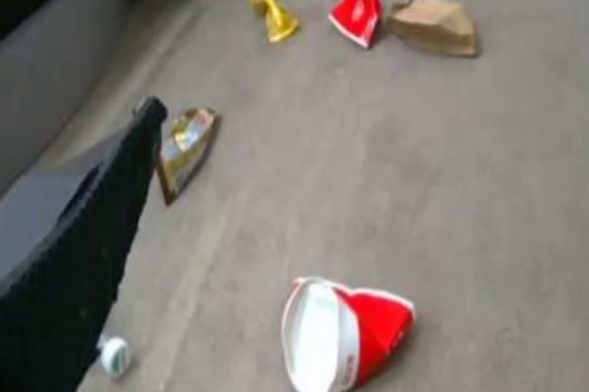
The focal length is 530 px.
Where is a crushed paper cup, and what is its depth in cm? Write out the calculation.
Location: (339, 332)
Edge pixels: (282, 334), (388, 356)
Apparent size = sqrt((388 - 282)**2 + (356 - 334)**2) = 108 px
True size ~ 11.6 cm
Depth = focal length * true size / apparent size = 530 * 11.6 / 108 = 56.9 cm
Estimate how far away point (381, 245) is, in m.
0.684
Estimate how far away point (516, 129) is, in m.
0.782
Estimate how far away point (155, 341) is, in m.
0.661
